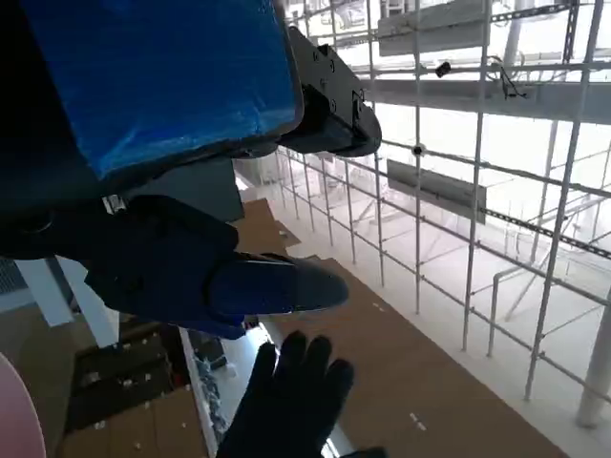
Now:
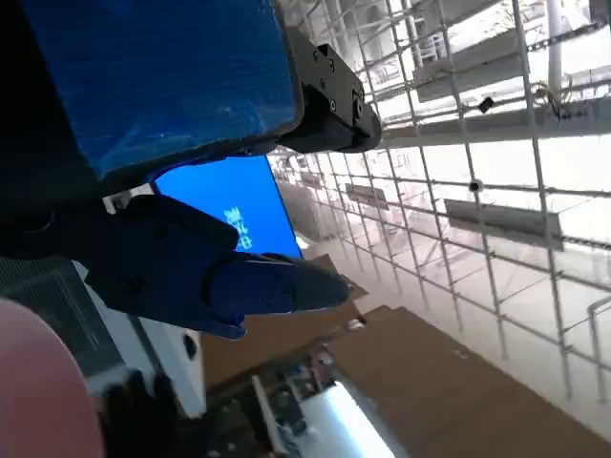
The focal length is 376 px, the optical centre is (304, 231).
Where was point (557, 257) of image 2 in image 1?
[478, 227]
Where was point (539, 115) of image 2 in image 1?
[489, 90]
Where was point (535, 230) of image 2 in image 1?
[463, 200]
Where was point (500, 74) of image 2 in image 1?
[462, 41]
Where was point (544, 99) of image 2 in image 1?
[496, 74]
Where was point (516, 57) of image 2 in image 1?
[479, 25]
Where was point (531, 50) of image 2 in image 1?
[495, 20]
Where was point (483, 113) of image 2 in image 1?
[439, 77]
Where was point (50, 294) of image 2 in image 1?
out of view
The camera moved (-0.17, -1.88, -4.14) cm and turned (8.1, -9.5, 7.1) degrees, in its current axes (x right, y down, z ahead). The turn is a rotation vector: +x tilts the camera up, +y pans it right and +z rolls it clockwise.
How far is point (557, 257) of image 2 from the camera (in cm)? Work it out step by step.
Same point in image 1: (478, 227)
Lens distortion: small
Without the rotation = (478, 227) rotated by (-8.1, 9.5, -7.1) degrees = (563, 255)
Disparity in x = 563 - 557 = 6 px, too small to triangulate
Depth by eye ≈ 266.4 cm
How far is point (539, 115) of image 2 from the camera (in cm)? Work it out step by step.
Same point in image 1: (489, 90)
Lens distortion: small
Without the rotation = (489, 90) rotated by (-8.1, 9.5, -7.1) degrees = (545, 111)
Disparity in x = 545 - 539 = 6 px, too small to triangulate
Depth by eye ≈ 221.3 cm
